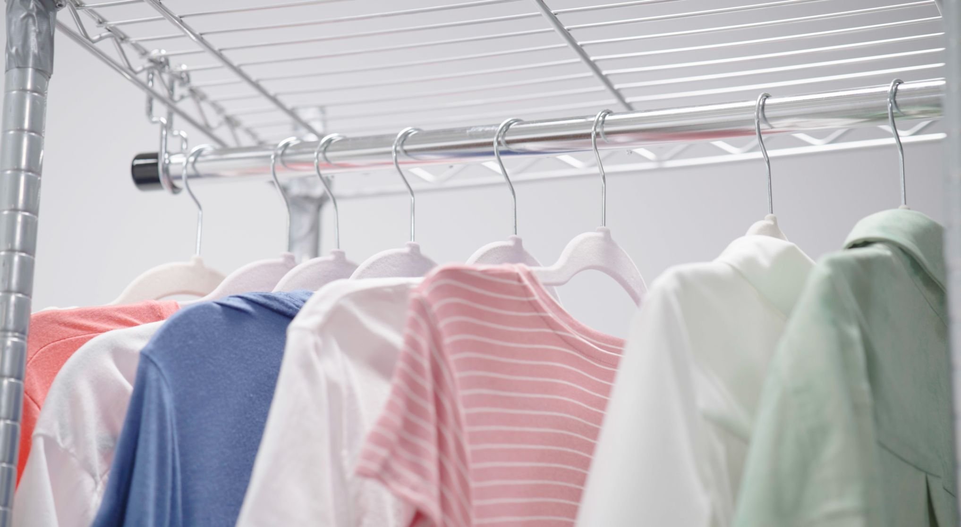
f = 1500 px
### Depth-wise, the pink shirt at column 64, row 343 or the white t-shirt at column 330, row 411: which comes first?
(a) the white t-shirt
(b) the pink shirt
(a) the white t-shirt

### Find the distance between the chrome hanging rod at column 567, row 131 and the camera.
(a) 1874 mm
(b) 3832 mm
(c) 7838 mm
(a) 1874 mm

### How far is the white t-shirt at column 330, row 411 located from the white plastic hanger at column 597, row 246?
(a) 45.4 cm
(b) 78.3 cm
(a) 45.4 cm

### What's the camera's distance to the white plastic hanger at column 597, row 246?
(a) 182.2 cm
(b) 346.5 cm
(a) 182.2 cm

